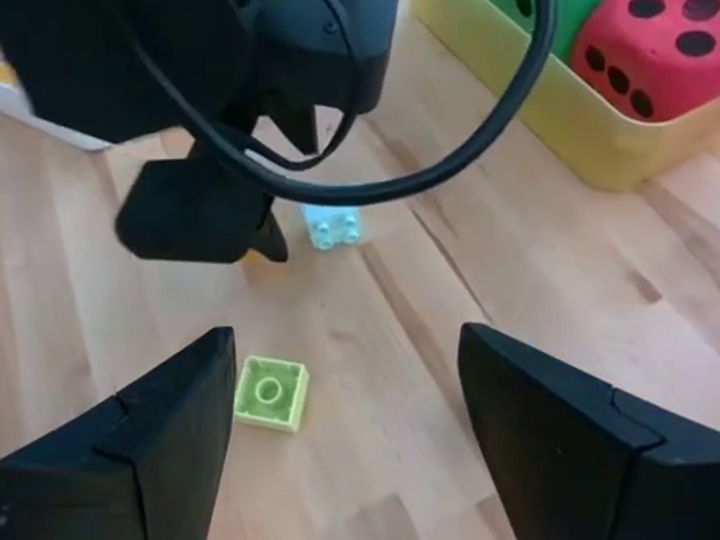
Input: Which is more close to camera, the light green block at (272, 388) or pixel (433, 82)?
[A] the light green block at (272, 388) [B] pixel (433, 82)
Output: A
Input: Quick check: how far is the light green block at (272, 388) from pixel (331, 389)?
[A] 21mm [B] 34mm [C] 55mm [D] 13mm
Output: B
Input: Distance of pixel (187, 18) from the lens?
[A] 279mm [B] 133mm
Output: B
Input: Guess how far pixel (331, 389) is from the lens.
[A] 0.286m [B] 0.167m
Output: A
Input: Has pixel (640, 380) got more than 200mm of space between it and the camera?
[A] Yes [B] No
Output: A
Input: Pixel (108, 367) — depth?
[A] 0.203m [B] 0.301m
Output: B
